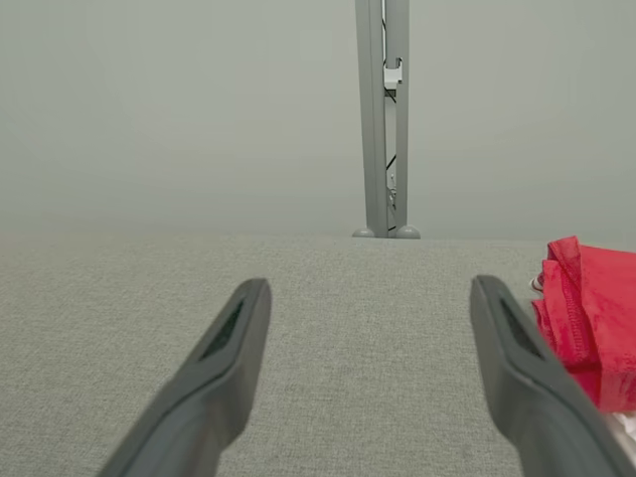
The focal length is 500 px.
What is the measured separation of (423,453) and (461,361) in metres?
0.076

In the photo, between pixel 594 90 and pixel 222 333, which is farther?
pixel 594 90

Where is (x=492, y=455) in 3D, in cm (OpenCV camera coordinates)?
(9.1, 11.4, 24.9)

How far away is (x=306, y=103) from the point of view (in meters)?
0.748

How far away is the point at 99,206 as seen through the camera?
0.895 metres

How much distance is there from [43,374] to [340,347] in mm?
197

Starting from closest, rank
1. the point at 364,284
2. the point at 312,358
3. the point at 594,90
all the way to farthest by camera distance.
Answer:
the point at 312,358 → the point at 364,284 → the point at 594,90

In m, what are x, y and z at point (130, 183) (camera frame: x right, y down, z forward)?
(-0.314, -0.092, 0.863)

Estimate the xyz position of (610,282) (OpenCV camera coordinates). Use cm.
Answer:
(17.1, 2.6, 27.6)

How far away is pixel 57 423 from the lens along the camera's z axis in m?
0.299

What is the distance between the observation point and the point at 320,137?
0.766 metres

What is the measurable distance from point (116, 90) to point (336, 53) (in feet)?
1.144

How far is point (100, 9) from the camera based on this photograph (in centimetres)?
74.6

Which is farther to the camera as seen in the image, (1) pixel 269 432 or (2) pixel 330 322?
(2) pixel 330 322

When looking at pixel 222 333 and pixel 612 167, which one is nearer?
pixel 222 333

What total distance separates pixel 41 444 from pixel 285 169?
56.9 centimetres

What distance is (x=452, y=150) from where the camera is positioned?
2.421 ft

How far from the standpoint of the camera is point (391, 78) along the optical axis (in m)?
0.713

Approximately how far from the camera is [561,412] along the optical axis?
7.1cm

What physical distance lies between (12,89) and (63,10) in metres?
0.165

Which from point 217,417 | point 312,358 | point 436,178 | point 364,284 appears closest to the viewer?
point 217,417

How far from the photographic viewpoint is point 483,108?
0.701m

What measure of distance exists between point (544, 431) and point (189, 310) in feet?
1.155
